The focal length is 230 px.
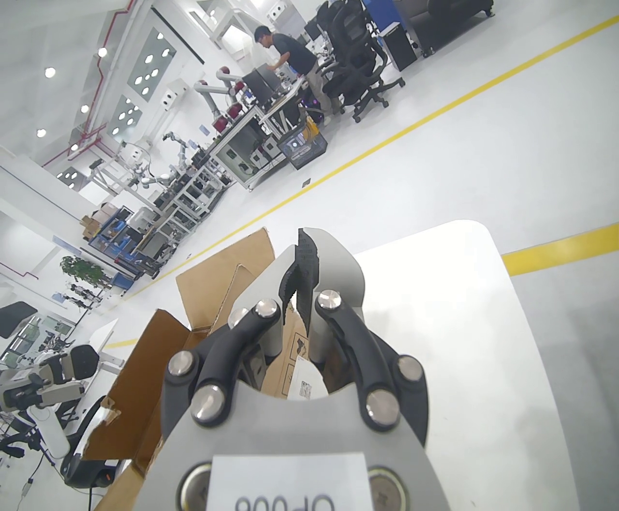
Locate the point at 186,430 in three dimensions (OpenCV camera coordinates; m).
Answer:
(-0.027, 0.044, 0.053)

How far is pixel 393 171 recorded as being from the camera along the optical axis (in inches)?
66.37

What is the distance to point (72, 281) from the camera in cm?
453.1

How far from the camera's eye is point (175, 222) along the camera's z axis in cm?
452.8

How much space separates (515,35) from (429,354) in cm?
288.1

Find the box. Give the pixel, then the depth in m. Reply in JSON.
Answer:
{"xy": [140, 378], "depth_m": 0.417}

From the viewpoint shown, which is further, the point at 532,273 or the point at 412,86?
the point at 412,86

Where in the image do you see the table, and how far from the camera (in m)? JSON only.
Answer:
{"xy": [459, 314], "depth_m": 0.314}

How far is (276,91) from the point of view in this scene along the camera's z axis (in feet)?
8.730

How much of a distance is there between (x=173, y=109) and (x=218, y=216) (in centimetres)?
299.5

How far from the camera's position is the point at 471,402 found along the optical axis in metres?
0.250

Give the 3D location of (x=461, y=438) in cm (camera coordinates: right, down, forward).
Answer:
(17.8, 21.4, 23.6)

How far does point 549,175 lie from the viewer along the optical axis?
93.1 centimetres

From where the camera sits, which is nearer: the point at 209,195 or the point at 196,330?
the point at 196,330

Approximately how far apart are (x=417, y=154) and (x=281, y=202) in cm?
151.0

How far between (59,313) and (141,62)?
5607mm

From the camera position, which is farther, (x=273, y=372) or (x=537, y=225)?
(x=537, y=225)

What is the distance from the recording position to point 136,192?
4.501 metres

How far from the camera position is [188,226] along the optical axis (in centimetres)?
477.0
